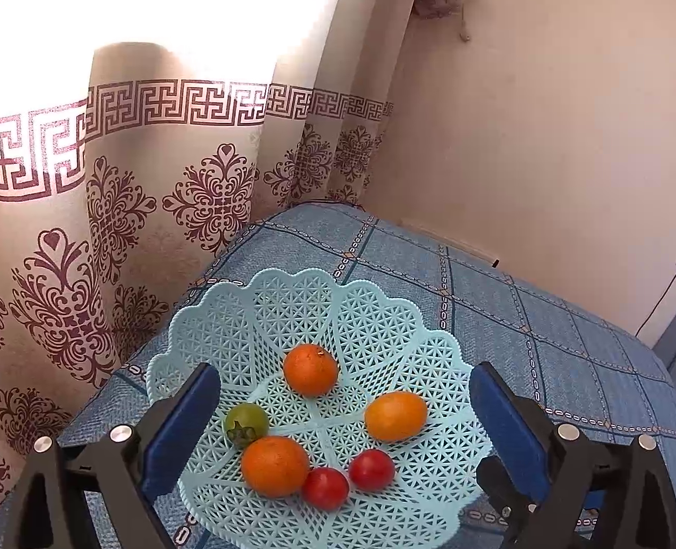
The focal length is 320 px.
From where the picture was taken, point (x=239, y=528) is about 11.1 centimetres away.
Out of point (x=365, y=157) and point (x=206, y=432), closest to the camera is point (x=206, y=432).
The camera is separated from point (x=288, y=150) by 45.4 centimetres.
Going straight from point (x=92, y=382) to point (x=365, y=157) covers 75.3 centimetres.
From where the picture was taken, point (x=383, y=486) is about 16.7 centimetres away.
